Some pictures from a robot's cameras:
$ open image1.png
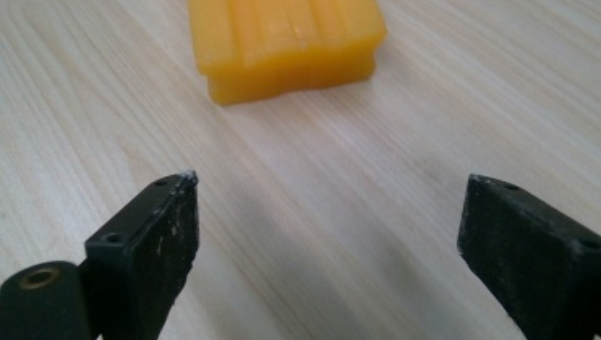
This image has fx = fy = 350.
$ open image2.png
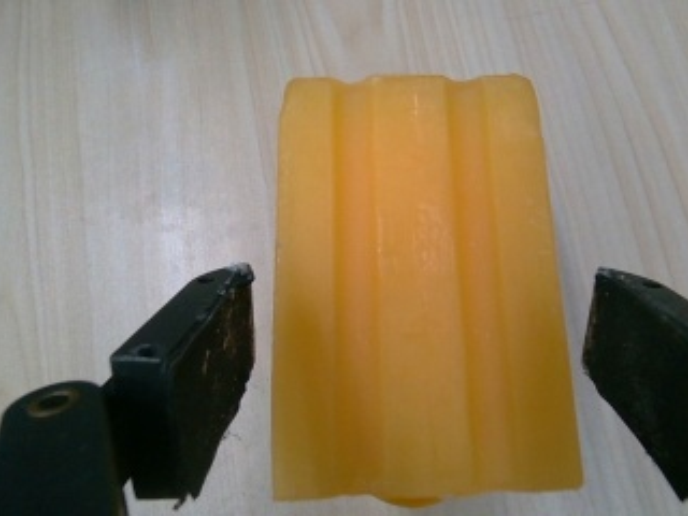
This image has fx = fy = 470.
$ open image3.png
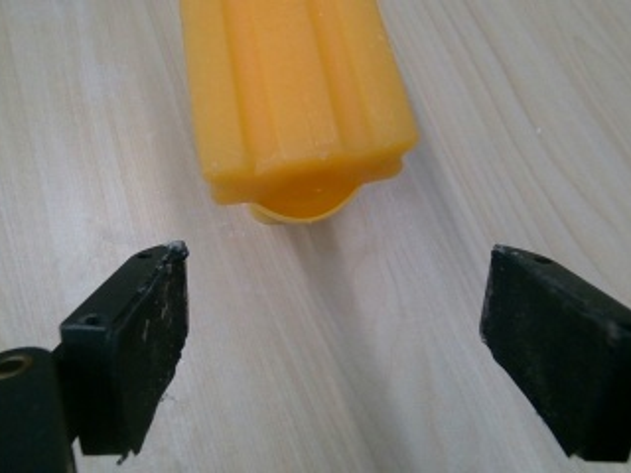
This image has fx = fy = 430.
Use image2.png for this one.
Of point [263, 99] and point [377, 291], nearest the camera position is point [377, 291].
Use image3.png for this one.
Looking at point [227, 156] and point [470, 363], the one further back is point [470, 363].
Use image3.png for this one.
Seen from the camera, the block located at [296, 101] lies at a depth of 0.139 m.
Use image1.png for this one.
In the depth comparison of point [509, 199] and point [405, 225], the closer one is point [509, 199].
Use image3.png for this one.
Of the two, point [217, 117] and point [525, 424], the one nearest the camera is point [217, 117].
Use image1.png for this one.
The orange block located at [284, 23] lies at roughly 0.128 m from the camera.
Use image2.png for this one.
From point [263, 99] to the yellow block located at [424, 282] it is 0.147 m.
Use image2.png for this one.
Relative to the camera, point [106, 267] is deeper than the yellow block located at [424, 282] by 0.096 m.
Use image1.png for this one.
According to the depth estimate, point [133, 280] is 0.064 m from the camera.
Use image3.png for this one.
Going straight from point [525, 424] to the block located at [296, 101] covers 0.174 m.
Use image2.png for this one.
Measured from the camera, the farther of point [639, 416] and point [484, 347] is point [484, 347].
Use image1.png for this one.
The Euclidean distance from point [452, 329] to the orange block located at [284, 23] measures 0.125 m.
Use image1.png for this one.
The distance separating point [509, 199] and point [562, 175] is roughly 0.088 m.
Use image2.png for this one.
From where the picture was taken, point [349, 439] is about 0.107 m away.
